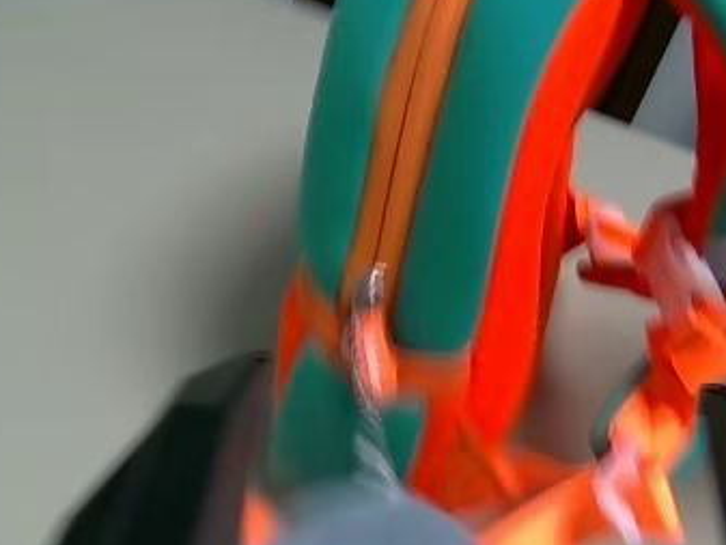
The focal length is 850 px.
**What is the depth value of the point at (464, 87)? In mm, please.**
The camera is 228 millimetres from the point at (464, 87).

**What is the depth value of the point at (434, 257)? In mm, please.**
About 245 millimetres.

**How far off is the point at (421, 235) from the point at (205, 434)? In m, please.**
My estimate is 0.150 metres.

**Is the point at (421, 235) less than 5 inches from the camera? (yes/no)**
No

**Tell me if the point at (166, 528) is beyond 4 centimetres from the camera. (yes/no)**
Yes

